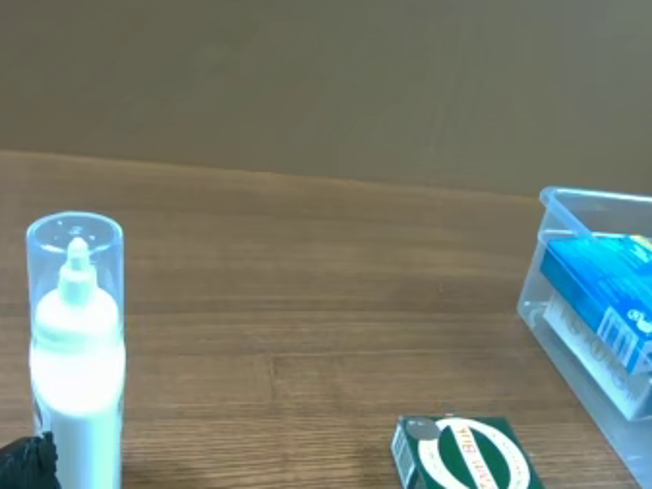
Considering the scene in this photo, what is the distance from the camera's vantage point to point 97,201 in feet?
1.716

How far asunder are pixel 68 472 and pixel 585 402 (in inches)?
12.11

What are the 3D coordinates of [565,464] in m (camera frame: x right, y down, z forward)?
(0.136, 0.125, 0.346)

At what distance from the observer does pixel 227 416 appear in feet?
1.115

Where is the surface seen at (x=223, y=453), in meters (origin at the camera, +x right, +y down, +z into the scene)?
(-0.051, 0.105, 0.317)

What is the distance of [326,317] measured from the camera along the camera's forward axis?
43.3 cm

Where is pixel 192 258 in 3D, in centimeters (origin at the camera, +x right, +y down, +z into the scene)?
(-9.8, 1.0, 47.2)

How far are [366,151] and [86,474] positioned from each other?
1.520ft

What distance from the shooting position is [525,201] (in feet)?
2.236

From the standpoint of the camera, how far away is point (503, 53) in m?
0.601

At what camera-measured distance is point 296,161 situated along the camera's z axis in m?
0.629

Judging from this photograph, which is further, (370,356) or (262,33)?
(262,33)

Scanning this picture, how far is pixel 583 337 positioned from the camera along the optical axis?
1.300 ft

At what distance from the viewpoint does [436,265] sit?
0.522m

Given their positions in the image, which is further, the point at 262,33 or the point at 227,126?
the point at 227,126

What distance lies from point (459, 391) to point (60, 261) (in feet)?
0.870

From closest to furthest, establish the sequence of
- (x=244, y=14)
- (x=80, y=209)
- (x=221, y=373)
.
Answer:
(x=221, y=373) < (x=80, y=209) < (x=244, y=14)

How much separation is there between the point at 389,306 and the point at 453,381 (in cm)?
8.2

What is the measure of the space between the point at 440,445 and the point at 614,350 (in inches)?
5.20

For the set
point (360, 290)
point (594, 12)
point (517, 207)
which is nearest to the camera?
point (360, 290)

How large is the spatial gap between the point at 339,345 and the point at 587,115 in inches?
16.34

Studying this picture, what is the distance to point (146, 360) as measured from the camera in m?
0.368

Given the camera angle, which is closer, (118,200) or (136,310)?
(136,310)
